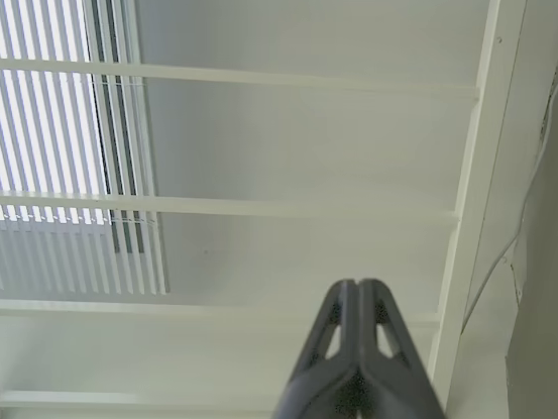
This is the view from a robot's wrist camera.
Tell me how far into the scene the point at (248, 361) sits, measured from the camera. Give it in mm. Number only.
984
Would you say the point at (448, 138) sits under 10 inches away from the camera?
No.
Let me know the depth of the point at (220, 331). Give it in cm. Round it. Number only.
101
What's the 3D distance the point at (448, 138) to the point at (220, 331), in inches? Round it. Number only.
23
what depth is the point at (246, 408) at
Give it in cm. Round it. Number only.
95
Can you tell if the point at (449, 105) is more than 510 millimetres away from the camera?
Yes.
